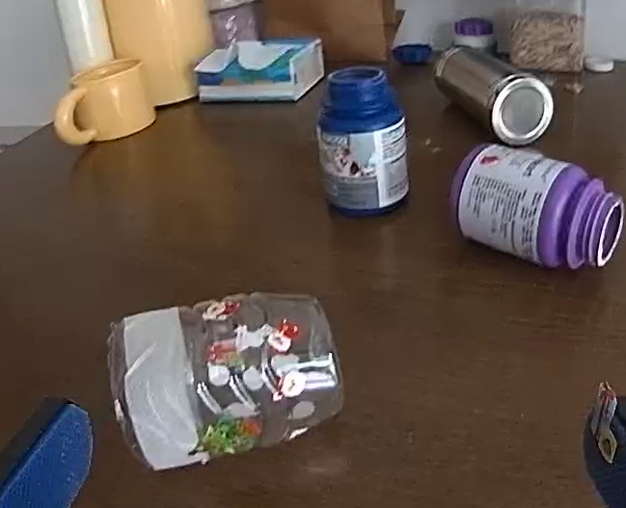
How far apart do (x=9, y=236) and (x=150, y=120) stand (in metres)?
0.26

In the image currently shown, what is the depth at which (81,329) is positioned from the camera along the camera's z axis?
35.8cm

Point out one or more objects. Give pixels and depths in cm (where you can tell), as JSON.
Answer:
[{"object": "yellow mug", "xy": [104, 102], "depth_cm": 63.3}, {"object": "clear glass cup", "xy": [230, 379]}, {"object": "blue bottle", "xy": [363, 143], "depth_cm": 39.6}, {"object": "brown table", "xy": [541, 440], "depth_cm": 24.2}, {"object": "purple bottle", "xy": [536, 205], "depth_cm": 31.7}, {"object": "steel tumbler", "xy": [495, 94], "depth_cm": 48.3}]

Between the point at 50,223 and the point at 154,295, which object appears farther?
the point at 50,223

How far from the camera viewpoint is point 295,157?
1.774 ft

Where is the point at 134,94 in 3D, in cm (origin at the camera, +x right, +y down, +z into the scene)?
(-20.9, -18.3, 65.1)

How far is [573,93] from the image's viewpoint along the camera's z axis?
60.7 cm

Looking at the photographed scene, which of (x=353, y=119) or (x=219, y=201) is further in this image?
(x=219, y=201)

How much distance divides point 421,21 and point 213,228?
54.0 centimetres

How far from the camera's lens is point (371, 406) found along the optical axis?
0.28 m

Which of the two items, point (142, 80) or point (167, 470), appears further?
point (142, 80)

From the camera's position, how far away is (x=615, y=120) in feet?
1.74

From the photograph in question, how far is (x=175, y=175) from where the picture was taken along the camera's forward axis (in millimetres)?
543

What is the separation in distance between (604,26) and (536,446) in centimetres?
67.9

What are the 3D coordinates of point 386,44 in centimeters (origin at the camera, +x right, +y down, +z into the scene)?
(10.0, -28.8, 77.8)

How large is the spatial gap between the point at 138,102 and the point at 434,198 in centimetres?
39.1

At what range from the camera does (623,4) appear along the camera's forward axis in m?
0.67

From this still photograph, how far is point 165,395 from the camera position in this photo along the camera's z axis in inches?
8.92
